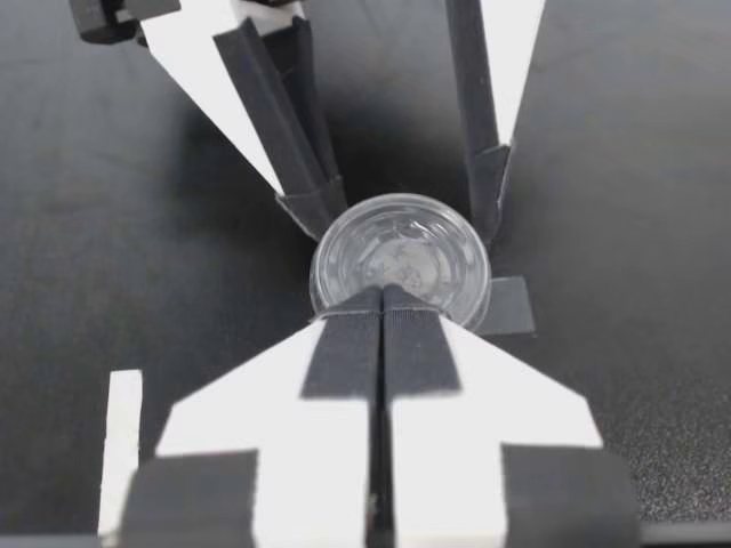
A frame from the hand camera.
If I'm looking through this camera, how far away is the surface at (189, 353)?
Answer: The depth is 0.199 meters.
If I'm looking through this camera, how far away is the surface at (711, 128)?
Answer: The depth is 0.237 meters.
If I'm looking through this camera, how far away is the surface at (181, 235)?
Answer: The depth is 0.215 meters.
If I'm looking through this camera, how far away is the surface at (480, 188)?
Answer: The depth is 0.178 meters.
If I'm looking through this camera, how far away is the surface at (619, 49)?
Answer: The depth is 0.250 meters.
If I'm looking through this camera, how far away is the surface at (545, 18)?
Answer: The depth is 0.256 meters.
